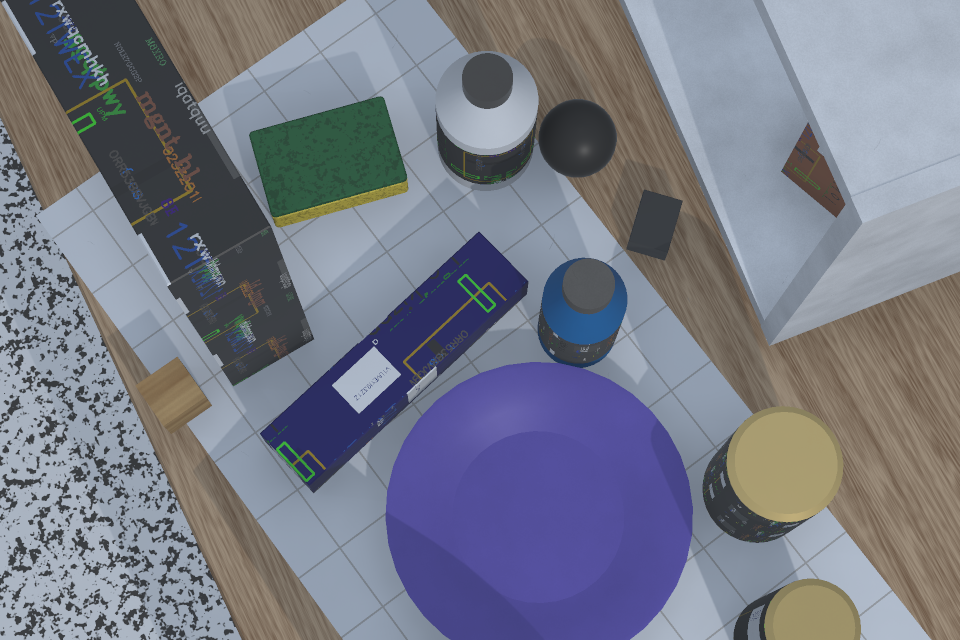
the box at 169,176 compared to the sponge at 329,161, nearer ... box
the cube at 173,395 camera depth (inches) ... 45.9
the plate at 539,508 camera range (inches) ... 46.5
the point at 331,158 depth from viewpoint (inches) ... 47.3
